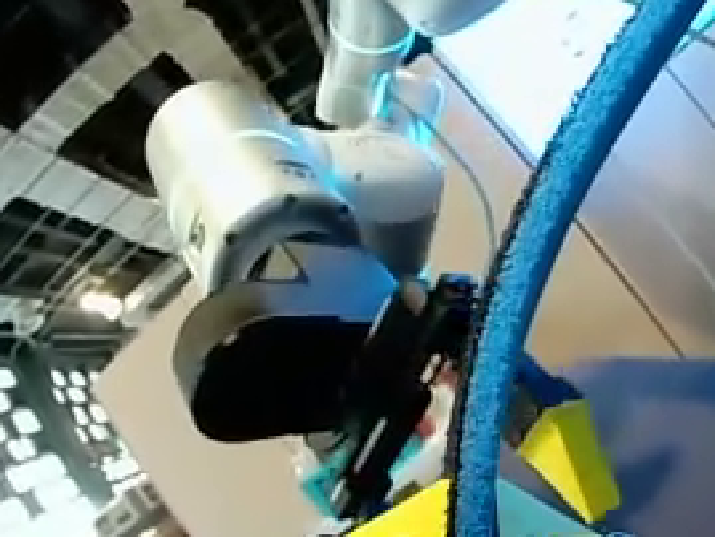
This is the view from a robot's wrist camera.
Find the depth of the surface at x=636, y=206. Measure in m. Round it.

2.0

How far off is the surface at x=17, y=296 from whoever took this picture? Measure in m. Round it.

6.6

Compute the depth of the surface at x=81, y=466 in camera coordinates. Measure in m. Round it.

6.5

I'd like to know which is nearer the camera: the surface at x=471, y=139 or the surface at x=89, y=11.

surface at x=471, y=139

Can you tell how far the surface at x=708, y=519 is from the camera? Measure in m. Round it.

0.3

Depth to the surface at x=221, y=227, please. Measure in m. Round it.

0.3

